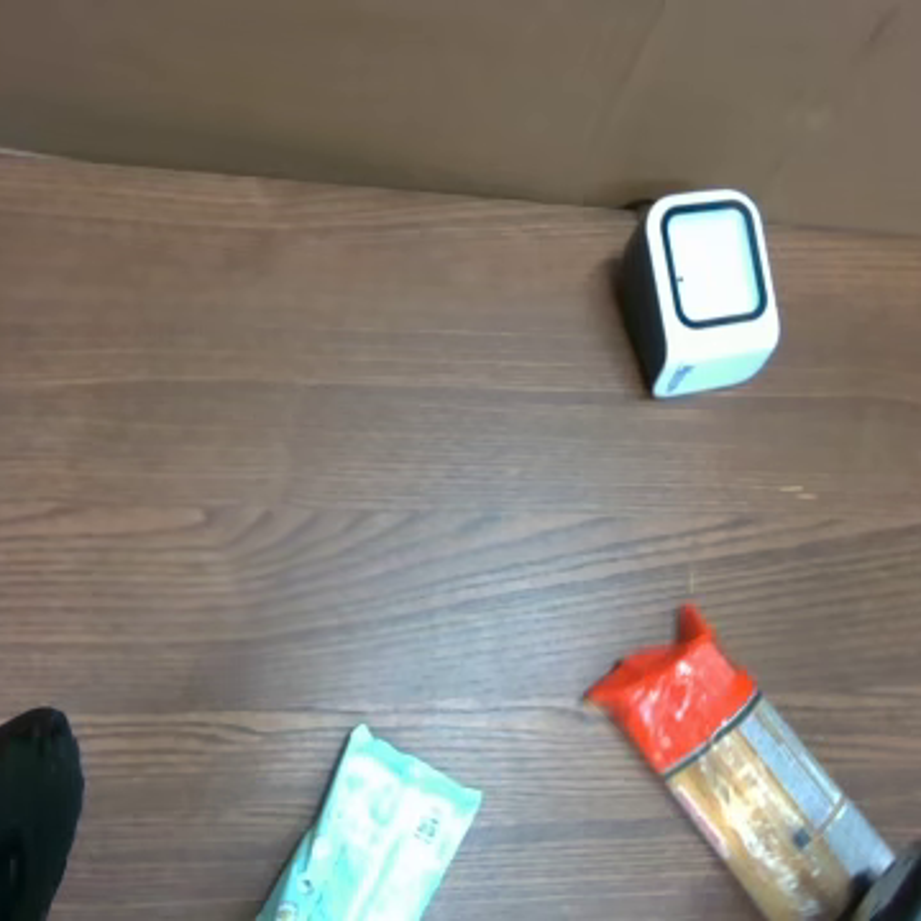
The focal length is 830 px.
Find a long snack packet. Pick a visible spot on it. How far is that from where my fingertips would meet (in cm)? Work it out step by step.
Where the fingertips would meet: pixel (498, 757), depth ≈ 9.5 cm
Long snack packet: pixel (794, 840), depth ≈ 50.2 cm
Forward = object depth - fingertip depth = 50.2 - 9.5 = 40.7 cm
Right of the fingertips ≈ 17.5 cm
Down from the fingertips ≈ 19.5 cm
Straight-line distance = sqrt(forward^2 + right^2 + down^2) = sqrt(40.7^2 + 17.5^2 + 19.5^2) = 48.4 cm
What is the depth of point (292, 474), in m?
0.539
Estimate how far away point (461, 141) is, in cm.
59.8
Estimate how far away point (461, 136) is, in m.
0.593
